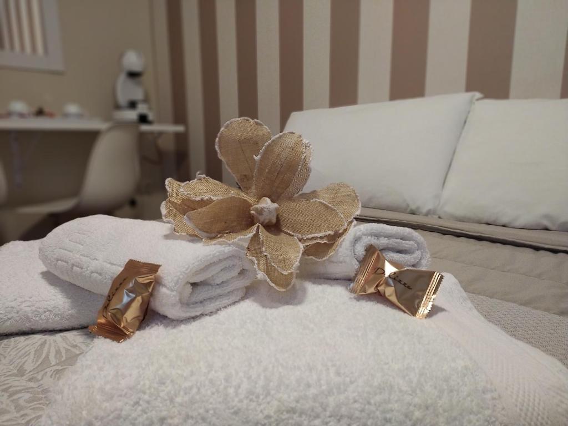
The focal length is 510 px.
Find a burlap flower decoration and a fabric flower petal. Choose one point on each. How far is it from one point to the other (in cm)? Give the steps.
Burlap flower decoration: at (264, 202), depth ≈ 44.3 cm
Fabric flower petal: at (242, 148), depth ≈ 47.8 cm
Offset in the image plane ≈ 5.5 cm
Depth offset = 47.8 - 44.3 = 3.5 cm
Straight-line distance = √(offset in the image plane² + depth offset²) = √(5.5² + 3.5²) = 6.5 cm
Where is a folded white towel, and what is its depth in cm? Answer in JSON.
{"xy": [153, 244], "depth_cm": 43.4}
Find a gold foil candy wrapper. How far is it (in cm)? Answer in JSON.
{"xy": [397, 283], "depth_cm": 41.0}
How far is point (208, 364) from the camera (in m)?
0.335
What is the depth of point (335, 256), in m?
0.446
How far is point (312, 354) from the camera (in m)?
0.341
